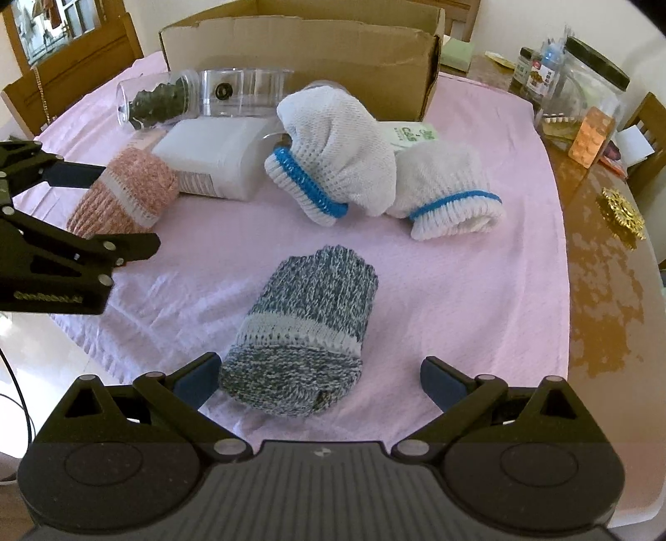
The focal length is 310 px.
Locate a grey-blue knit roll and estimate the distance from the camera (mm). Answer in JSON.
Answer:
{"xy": [304, 321], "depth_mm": 118}

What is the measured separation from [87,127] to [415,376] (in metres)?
0.491

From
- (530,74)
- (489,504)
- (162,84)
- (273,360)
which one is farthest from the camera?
(530,74)

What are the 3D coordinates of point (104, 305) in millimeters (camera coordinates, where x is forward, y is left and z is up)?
(115, 100, -9)

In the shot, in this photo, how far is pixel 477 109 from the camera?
294 mm

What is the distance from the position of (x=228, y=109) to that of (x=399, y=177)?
0.138 m

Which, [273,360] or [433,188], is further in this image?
[433,188]

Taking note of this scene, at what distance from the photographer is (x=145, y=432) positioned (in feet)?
0.179

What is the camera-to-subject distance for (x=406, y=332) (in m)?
0.159

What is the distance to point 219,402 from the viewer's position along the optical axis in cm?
13.8

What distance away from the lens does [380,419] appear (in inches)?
5.36

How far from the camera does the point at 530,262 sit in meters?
0.183

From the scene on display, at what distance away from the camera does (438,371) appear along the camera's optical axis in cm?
11.3

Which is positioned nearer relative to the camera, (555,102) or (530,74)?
(555,102)

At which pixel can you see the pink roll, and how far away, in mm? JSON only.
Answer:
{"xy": [125, 192], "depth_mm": 164}

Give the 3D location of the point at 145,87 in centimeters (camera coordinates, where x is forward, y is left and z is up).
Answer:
(20.1, 16.0, 17.8)

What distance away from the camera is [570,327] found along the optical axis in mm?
159

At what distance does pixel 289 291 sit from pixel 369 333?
2.10 inches

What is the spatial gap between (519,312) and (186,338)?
0.644 ft
